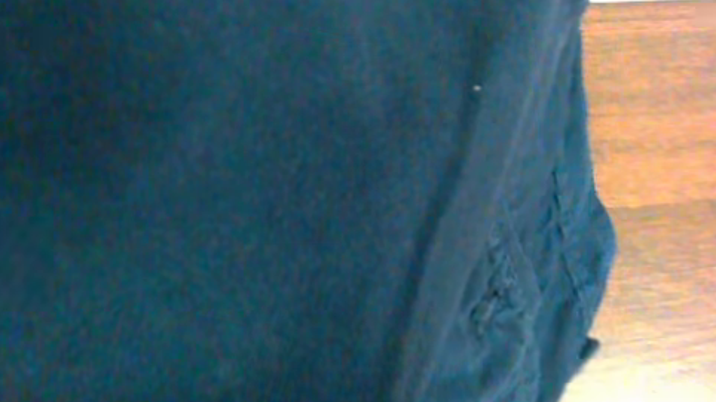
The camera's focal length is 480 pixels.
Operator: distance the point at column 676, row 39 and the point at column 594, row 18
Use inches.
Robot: Roughly 2.5 inches in a straight line.
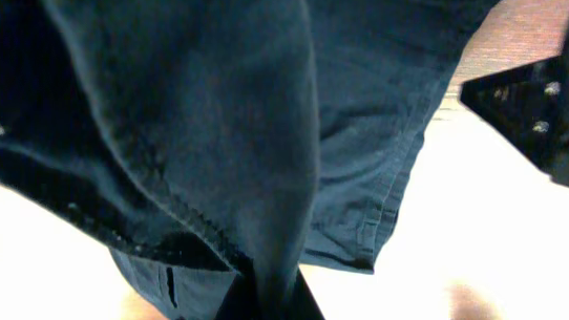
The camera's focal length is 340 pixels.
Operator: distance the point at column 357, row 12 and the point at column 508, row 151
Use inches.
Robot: Roughly 7.3 inches in a straight line.
